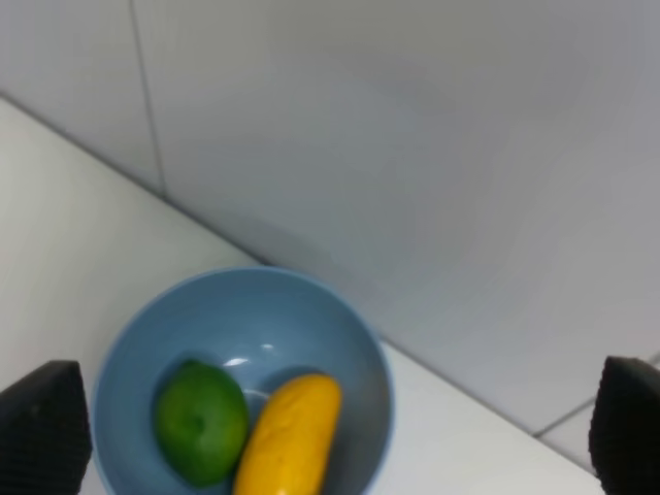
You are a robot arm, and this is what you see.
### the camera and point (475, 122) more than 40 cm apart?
No.

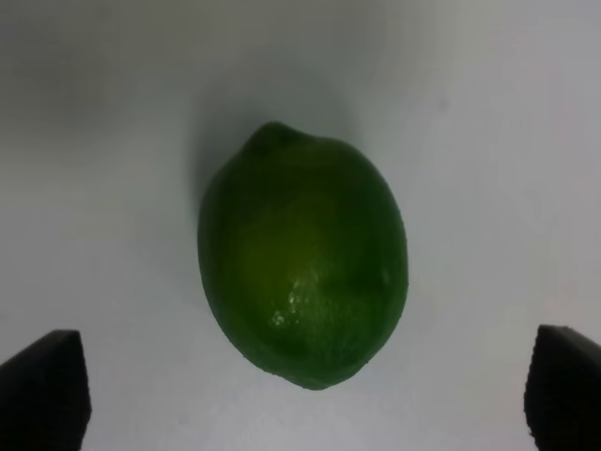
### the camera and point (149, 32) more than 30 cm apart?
No.

